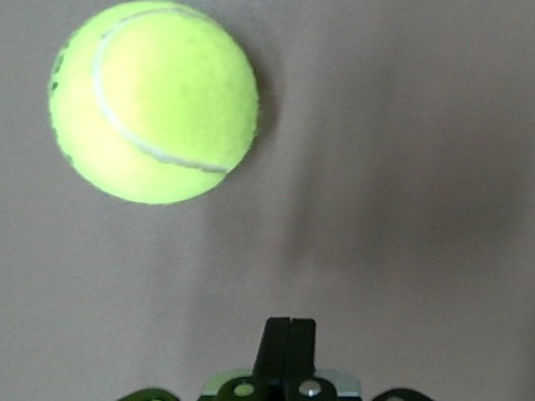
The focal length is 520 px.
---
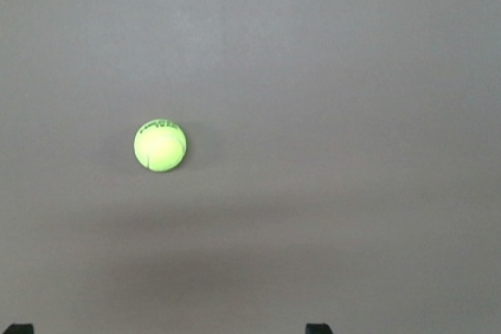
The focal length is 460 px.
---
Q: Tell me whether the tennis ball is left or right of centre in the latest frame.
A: left
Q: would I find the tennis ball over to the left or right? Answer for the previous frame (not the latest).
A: left
